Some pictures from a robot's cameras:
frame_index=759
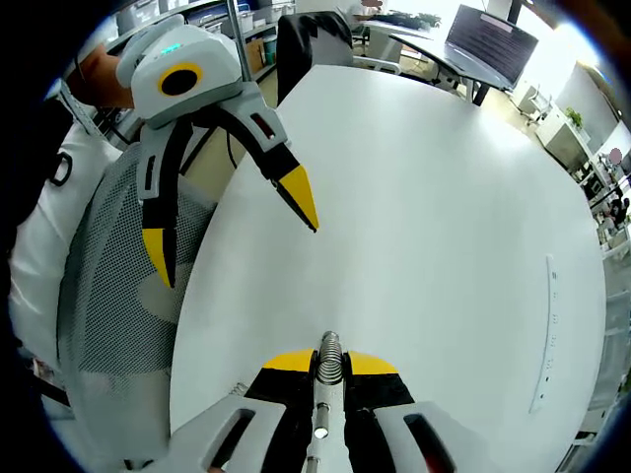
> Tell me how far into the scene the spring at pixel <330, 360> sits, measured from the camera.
approximately 100 millimetres
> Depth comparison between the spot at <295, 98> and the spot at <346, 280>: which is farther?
the spot at <295, 98>
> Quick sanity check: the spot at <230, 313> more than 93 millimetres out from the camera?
yes
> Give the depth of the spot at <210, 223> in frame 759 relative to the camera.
approximately 240 millimetres
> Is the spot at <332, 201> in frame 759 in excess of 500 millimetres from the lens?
no
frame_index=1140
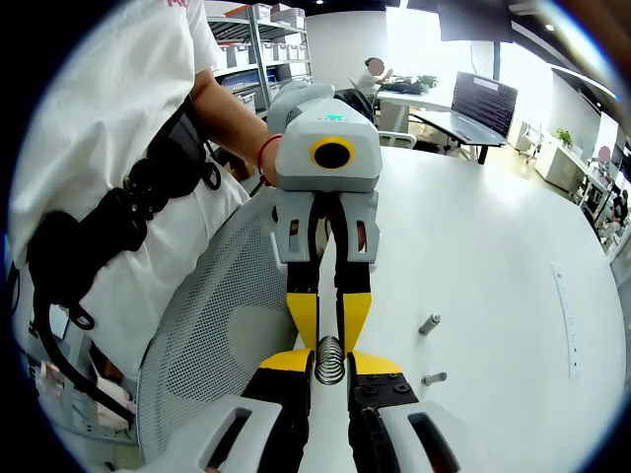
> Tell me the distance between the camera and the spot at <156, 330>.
approximately 159 millimetres
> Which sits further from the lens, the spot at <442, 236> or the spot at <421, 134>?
the spot at <421, 134>
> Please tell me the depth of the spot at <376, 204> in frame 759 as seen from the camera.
approximately 245 millimetres
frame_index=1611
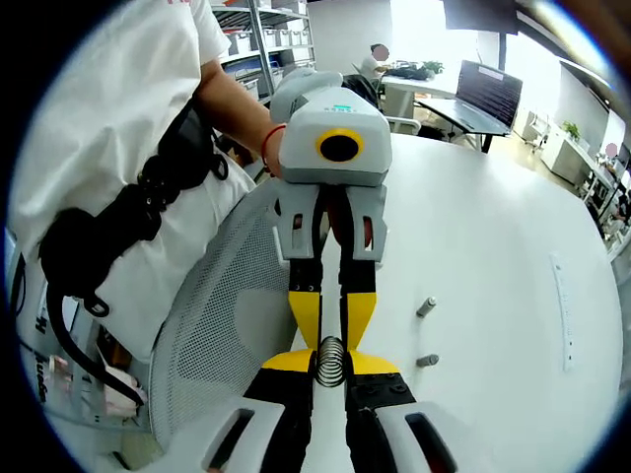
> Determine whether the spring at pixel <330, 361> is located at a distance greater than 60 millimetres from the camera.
yes
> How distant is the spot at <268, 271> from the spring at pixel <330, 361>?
approximately 244 millimetres
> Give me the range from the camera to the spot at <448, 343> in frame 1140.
approximately 251 millimetres
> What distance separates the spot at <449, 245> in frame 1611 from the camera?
approximately 352 millimetres
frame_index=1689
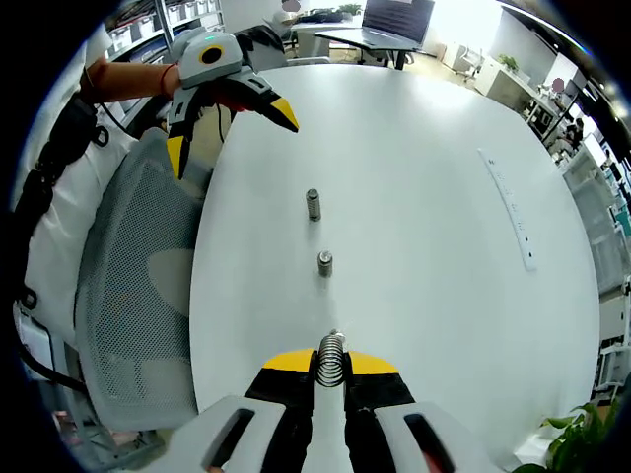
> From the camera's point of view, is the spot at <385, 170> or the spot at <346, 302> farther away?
the spot at <385, 170>
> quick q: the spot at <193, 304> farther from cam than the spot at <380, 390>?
yes
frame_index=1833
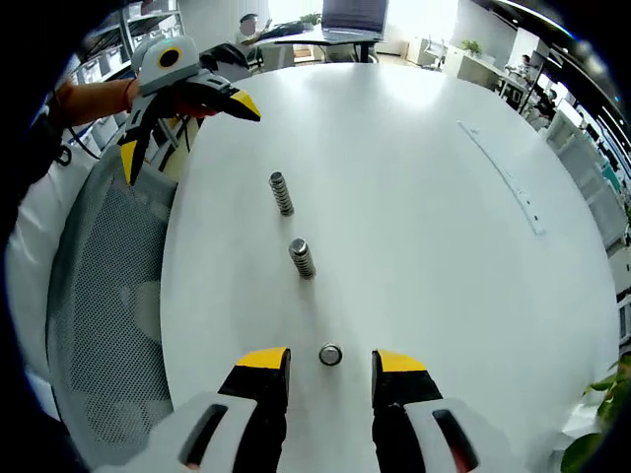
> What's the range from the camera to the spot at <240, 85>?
approximately 436 millimetres
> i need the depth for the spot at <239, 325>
approximately 181 millimetres
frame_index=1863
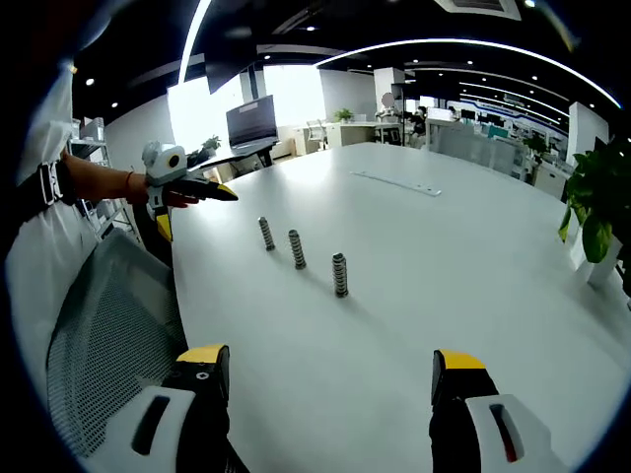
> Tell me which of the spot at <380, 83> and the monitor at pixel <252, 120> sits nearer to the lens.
the monitor at pixel <252, 120>
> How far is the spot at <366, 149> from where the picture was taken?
approximately 991 millimetres
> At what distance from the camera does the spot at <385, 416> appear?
approximately 130 millimetres
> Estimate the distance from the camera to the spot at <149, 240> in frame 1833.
approximately 228 millimetres
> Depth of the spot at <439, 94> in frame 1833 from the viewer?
approximately 385 millimetres
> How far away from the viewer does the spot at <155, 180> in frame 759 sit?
approximately 104 millimetres
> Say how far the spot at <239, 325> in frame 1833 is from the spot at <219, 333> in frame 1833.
approximately 24 millimetres
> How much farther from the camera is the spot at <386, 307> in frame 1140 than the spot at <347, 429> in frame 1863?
176 millimetres
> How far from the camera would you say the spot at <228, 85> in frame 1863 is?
approximately 2823 millimetres
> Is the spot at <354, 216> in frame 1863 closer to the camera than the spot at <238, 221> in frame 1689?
no
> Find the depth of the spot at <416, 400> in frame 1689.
approximately 198 millimetres
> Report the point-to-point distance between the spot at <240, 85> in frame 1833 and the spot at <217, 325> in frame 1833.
approximately 643 millimetres
